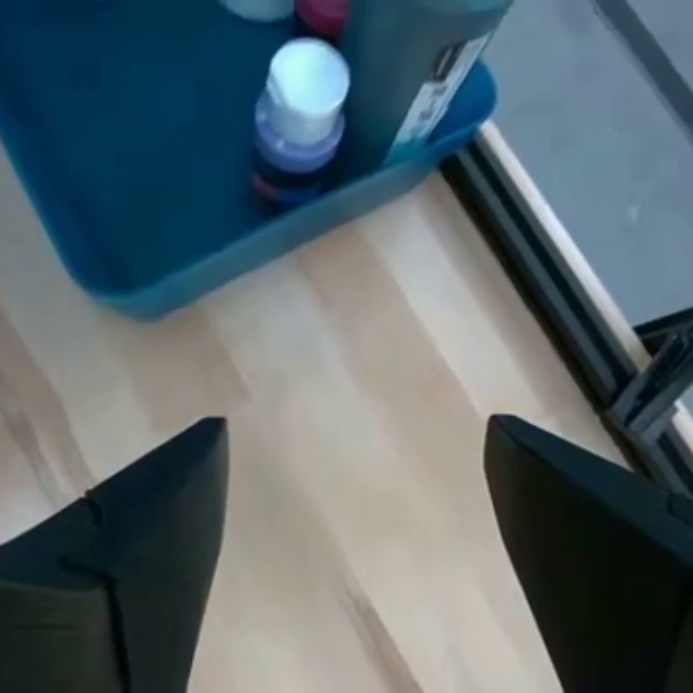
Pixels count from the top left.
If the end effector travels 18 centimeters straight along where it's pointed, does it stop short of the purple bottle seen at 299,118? no
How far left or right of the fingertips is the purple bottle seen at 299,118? left by 0.6 inches
